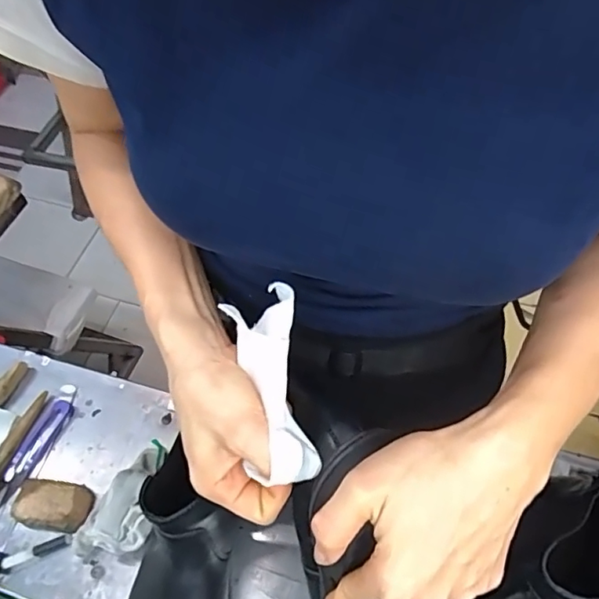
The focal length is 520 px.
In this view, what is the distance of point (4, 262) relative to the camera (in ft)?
3.645

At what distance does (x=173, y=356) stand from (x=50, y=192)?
74.85 inches

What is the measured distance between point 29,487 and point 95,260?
1285 mm

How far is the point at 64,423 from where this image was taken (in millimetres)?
586

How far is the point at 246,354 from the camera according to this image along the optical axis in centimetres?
31.6

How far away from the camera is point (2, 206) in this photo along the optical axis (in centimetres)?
87.6

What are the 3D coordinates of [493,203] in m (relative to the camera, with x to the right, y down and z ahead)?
(0.082, -0.041, 0.222)

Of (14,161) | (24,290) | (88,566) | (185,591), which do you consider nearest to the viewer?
(185,591)

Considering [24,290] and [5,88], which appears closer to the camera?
[24,290]

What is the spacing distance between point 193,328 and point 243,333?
0.031 m

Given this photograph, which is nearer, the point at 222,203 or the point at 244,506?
the point at 222,203

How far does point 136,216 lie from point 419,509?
10.12 inches

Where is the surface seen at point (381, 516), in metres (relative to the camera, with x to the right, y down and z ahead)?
(0.040, 0.106, 0.256)

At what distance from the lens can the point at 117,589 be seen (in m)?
0.496

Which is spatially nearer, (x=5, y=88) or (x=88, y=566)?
(x=88, y=566)

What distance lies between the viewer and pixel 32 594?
0.497m

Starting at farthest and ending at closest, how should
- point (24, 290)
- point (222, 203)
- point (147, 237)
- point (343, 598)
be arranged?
point (24, 290), point (147, 237), point (343, 598), point (222, 203)

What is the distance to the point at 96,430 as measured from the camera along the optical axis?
0.583 m

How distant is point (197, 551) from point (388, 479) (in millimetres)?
232

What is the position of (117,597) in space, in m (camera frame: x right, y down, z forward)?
(-0.171, 0.280, 0.492)

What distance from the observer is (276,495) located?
0.308 m

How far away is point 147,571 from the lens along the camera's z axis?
1.561 ft

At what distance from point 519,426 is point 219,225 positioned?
0.179 metres
